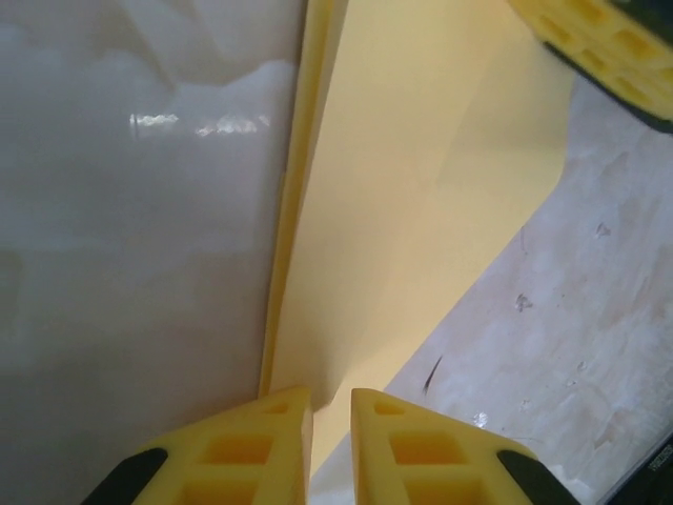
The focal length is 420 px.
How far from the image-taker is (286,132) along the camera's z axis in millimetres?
77

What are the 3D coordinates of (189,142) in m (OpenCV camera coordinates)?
(-0.023, -0.019, 0.068)

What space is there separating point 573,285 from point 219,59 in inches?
6.26

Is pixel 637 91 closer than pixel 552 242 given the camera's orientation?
Yes

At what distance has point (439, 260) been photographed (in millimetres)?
112

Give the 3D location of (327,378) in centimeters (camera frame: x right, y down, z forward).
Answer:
(-0.1, 3.0, 10.0)

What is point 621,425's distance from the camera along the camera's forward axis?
27.0 cm

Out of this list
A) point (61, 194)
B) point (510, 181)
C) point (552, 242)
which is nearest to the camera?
point (61, 194)

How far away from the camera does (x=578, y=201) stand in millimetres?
148

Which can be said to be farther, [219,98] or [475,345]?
[475,345]

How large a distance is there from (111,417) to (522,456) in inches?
2.75

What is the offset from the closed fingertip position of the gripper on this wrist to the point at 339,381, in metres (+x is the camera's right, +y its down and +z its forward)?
(0.002, -0.003, 0.010)

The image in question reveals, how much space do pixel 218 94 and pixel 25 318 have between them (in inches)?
1.82

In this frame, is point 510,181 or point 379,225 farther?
point 510,181

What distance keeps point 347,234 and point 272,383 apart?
37 mm

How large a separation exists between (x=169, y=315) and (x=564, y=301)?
153 mm

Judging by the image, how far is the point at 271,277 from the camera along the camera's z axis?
3.32 inches

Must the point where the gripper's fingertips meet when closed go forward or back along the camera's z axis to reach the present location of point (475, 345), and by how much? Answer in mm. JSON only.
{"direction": "forward", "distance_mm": 44}

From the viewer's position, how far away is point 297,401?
81 mm

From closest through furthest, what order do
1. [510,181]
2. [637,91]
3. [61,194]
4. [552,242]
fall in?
1. [61,194]
2. [637,91]
3. [510,181]
4. [552,242]

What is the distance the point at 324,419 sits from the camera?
0.105 meters

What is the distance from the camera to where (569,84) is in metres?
0.123

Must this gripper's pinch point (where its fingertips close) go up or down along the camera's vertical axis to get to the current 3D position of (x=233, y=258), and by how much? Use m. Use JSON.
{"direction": "up", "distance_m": 0.034}

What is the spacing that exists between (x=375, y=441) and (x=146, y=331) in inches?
1.73

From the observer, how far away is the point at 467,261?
0.121m

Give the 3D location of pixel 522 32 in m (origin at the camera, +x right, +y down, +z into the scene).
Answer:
(0.049, -0.057, 0.104)

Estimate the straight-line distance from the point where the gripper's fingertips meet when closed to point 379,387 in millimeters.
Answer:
24
